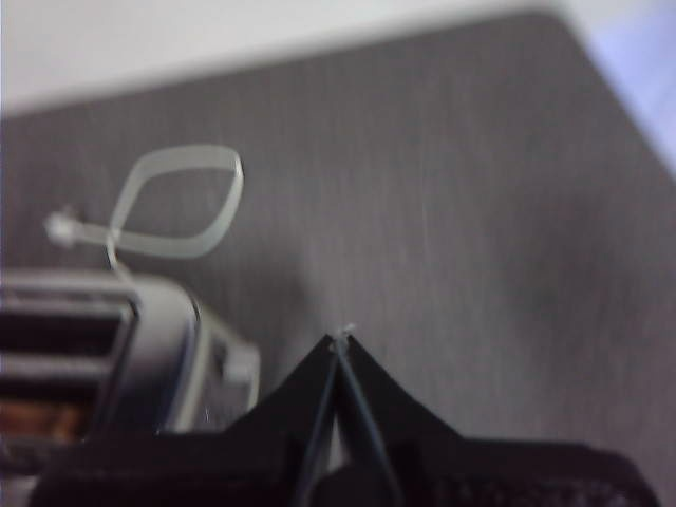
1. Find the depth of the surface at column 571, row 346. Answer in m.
0.482
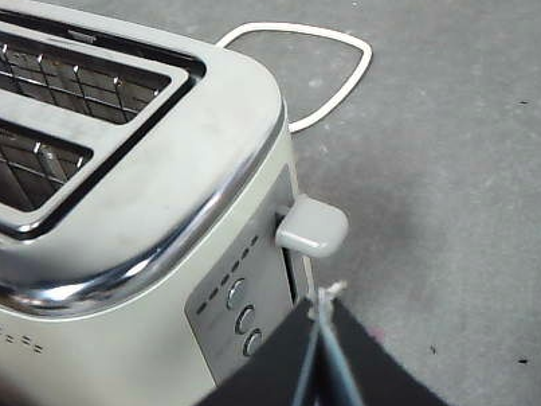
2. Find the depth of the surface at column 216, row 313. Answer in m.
0.259
